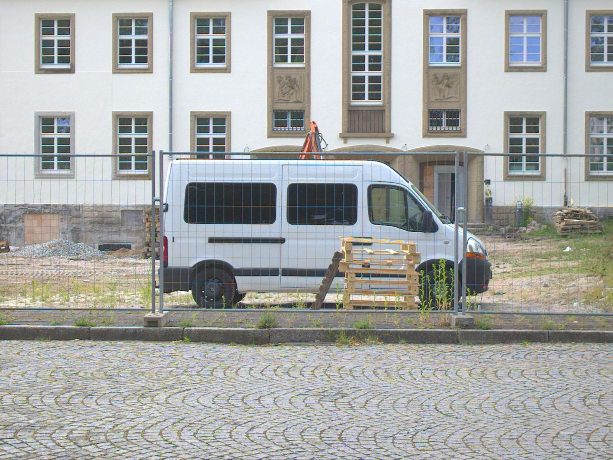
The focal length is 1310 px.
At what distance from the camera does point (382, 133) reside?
48867mm

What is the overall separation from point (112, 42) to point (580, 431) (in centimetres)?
4271

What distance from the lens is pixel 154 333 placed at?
1495 cm

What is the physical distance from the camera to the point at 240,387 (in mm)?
10363

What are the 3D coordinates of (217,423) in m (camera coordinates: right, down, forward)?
(-0.58, 1.26, 8.61)

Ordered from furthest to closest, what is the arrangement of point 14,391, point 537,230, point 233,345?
point 537,230, point 233,345, point 14,391

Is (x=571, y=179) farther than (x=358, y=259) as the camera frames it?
Yes

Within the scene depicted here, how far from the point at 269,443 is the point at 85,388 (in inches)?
116

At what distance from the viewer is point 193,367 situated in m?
11.9

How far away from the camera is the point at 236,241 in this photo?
68.3 ft

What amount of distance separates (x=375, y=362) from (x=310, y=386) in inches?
89.8

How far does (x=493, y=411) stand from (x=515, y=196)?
39.8m

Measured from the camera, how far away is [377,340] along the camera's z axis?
581 inches

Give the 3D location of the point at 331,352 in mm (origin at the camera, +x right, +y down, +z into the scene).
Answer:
(265, 1266, 13659)

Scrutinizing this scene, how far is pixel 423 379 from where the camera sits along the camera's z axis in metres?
11.2

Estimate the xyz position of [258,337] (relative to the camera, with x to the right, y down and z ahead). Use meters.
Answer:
(-0.54, 1.20, 14.88)

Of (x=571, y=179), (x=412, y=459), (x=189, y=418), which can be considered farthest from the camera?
(x=571, y=179)

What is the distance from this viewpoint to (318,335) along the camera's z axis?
1482 cm

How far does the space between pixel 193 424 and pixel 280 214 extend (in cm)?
1242

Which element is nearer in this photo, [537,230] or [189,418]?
[189,418]

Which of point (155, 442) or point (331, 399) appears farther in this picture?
point (331, 399)

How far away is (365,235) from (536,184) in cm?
2913

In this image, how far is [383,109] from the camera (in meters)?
49.1
